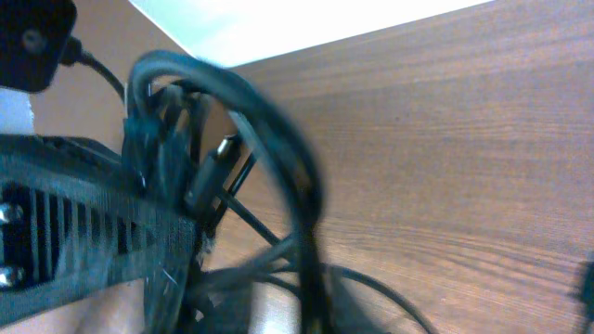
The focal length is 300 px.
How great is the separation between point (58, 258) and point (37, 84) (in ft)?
0.263

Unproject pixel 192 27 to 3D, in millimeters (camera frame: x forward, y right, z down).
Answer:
(789, -268, -367)

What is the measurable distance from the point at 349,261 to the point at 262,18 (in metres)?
0.553

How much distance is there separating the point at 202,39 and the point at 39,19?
0.774 metres

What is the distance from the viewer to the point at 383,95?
19.87 inches

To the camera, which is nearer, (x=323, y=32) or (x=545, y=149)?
(x=545, y=149)

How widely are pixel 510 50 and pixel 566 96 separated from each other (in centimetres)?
10.4

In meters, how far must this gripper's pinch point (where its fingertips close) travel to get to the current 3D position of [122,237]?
0.059

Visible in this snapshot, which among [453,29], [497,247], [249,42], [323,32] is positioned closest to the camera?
[497,247]

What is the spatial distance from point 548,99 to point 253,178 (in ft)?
1.525

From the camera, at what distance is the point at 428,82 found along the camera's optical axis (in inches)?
18.33

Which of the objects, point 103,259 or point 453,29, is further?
point 453,29

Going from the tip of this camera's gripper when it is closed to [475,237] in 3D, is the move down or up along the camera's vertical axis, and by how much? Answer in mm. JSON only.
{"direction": "down", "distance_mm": 43}

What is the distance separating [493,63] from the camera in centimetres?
41.6

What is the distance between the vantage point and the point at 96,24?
2.345 feet

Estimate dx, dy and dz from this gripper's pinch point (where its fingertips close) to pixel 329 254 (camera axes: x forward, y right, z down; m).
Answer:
(0.330, 0.049, 0.090)

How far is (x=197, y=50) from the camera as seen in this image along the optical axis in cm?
87.6

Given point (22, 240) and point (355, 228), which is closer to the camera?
point (22, 240)

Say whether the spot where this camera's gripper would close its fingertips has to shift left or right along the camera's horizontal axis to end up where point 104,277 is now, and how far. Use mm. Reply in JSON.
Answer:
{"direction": "left", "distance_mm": 64}

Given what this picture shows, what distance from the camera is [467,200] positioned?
1.159 feet

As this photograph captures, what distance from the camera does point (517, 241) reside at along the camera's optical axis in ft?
1.009

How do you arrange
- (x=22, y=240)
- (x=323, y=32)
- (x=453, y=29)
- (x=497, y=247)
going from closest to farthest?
(x=22, y=240) < (x=497, y=247) < (x=453, y=29) < (x=323, y=32)

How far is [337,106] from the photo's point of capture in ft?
1.829

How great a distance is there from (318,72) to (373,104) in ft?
0.589

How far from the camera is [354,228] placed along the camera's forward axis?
1.383ft

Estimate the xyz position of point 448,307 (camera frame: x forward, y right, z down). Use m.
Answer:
(0.315, 0.163, 0.149)

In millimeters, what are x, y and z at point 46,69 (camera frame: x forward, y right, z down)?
(129, -107, -42)
